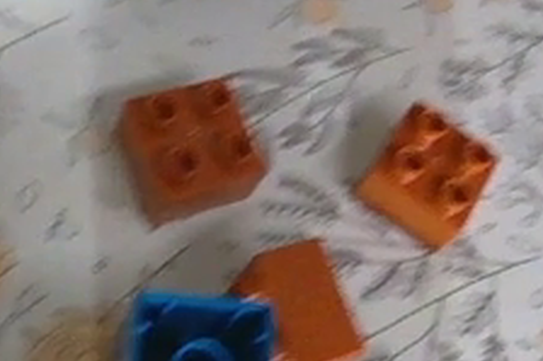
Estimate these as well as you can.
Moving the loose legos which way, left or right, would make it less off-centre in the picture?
Left.
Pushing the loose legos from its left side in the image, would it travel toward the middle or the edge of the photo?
The edge.
